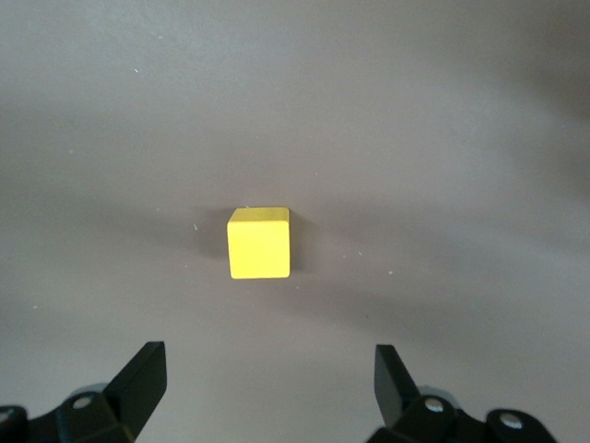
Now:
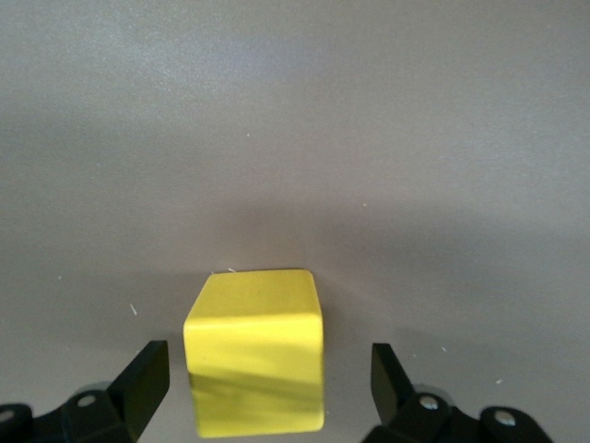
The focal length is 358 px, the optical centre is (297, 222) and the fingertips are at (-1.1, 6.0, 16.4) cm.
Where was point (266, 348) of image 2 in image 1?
[263, 234]
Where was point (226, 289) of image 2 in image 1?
[245, 213]
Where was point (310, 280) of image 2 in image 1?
[286, 210]
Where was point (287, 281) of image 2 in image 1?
[274, 211]
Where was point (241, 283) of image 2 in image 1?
[252, 211]
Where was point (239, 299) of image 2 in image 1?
[251, 216]
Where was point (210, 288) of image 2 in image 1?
[237, 213]
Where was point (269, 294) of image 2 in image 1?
[265, 214]
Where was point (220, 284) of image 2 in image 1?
[242, 212]
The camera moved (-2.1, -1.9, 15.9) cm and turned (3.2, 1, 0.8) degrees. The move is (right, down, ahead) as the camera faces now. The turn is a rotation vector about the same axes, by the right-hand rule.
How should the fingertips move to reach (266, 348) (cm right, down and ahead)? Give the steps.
In image 1: (263, 234)
Lens distortion: small
Corrected for the turn = (263, 234) rotated by (-3.2, -1, -0.8) degrees = (257, 255)
Shift in y = 255 - 348 = -93 px
Pixels from centre = 255 - 222 = 33 px
Depth = (focal length * move down - pixels from centre * move ahead) / shift = (358 * (-1.9) - 33 * 15.9) / (-93) = (-680.2 - 524.7) / (-93) = -1204.9 / (-93) = 13.0 cm
Right of the camera = (x - centre x) * depth / focal length = (266 - 297) * 13.0 / 358 = -1.1 cm
Down from the camera = (y - centre y) * depth / focal length = (348 - 222) * 13.0 / 358 = 4.6 cm
From the fingertips = (right, down, depth) - fingertips = (-1.1, 4.6, 13.0) - (-1.1, 6.0, 16.4) = (0.0, -1.4, -3.4) cm
Between the fingers? no
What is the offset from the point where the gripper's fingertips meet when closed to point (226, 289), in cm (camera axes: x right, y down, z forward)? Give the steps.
In image 1: (245, 213)
Lens distortion: small
Corrected for the turn = (245, 213) rotated by (-3.2, -1, -0.8) degrees = (239, 234)
Shift in y = 234 - 289 = -55 px
Pixels from centre = 234 - 222 = 12 px
Depth = (focal length * move down - pixels from centre * move ahead) / shift = (358 * (-1.9) - 12 * 15.9) / (-55) = (-680.2 - 190.8) / (-55) = -871 / (-55) = 15.8 cm
Right of the camera = (x - centre x) * depth / focal length = (226 - 297) * 15.8 / 358 = -3.1 cm
Down from the camera = (y - centre y) * depth / focal length = (289 - 222) * 15.8 / 358 = 3.0 cm
From the fingertips = (right, down, depth) - fingertips = (-3.1, 3.0, 15.8) - (-1.1, 6.0, 16.4) = (-2.0, -3.0, -0.6) cm
Between the fingers? no
